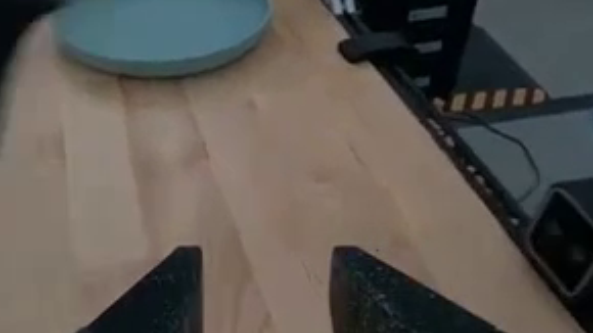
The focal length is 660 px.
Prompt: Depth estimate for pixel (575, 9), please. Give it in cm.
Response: 286.5 centimeters

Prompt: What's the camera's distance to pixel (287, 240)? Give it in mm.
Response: 398 millimeters

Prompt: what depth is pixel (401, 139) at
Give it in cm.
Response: 48.6 centimeters

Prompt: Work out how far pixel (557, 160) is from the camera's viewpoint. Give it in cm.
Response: 204.8 centimeters

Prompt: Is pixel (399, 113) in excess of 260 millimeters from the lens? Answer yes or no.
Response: yes

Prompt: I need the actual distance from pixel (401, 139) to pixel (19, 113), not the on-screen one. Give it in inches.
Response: 11.1 inches

